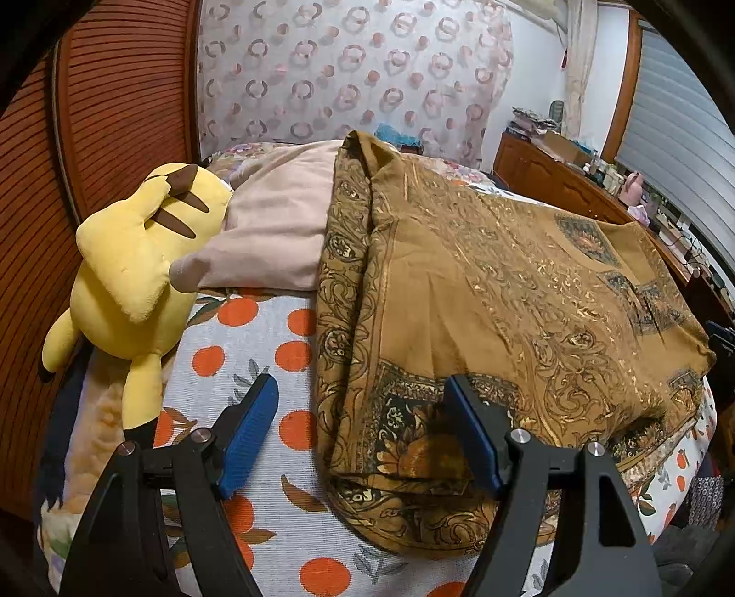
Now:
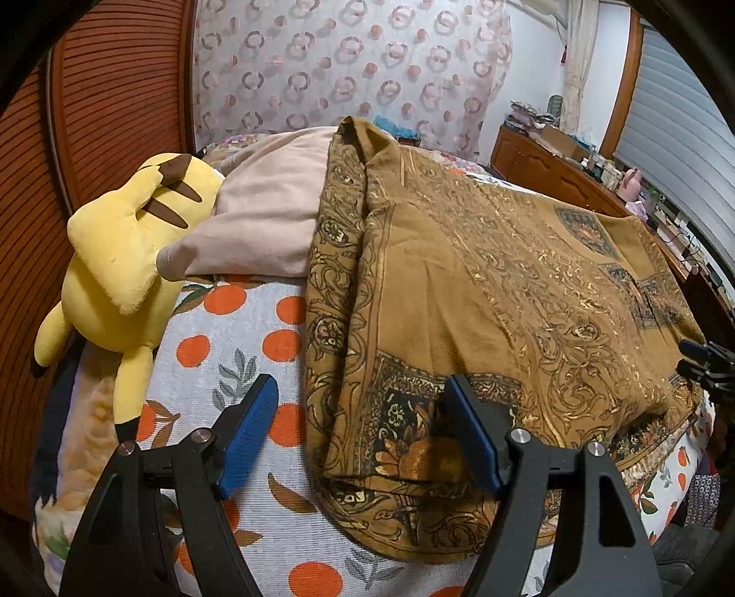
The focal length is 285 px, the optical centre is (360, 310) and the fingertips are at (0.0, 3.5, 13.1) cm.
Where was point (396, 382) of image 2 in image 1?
[394, 388]
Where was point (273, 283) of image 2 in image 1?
[284, 296]
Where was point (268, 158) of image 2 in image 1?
[276, 172]
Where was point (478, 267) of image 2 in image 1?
[478, 279]
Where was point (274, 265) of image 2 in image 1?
[285, 279]
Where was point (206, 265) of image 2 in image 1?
[219, 278]
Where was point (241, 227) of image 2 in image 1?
[252, 242]
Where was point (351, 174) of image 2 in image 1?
[357, 189]
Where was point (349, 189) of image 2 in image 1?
[355, 205]
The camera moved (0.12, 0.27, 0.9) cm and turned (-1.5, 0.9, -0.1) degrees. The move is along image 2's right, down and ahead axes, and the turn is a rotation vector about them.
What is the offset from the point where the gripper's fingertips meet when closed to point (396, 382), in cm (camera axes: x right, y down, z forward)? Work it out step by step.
Match in image 1: (394, 388)
Lens distortion: small
Corrected for the turn = (394, 388) rotated by (1.5, -0.9, 0.1) degrees = (389, 380)
Shift in x = 389 − 396 = -7 px, too small to triangulate
Depth by eye ≈ 10.5 cm
Right of the camera = (x − centre x) × depth ÷ focal length = (396 − 360) × 10.5 ÷ 285 = 1.3 cm
Down from the camera = (y − centre y) × depth ÷ focal length = (382 − 310) × 10.5 ÷ 285 = 2.7 cm
From the fingertips = (right, down, depth) − fingertips = (1.3, 2.7, 10.5) − (0.0, 3.5, 13.1) = (1.3, -0.8, -2.6) cm
Is that point where the fingertips would close? maybe
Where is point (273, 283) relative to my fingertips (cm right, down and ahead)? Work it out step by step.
Match in image 1: (284, 296)
Lens distortion: small
Corrected for the turn = (284, 296) rotated by (1.5, -0.9, 0.1) degrees = (279, 288)
Shift in x = 279 − 273 = 6 px, too small to triangulate
Depth by eye ≈ 15.5 cm
Right of the camera ≈ -4.9 cm
Down from the camera ≈ -1.5 cm
From the fingertips = (right, down, depth) − fingertips = (-4.9, -1.5, 15.5) − (0.0, 3.5, 13.1) = (-4.9, -5.0, 2.4) cm
Is that point where the fingertips would close? no
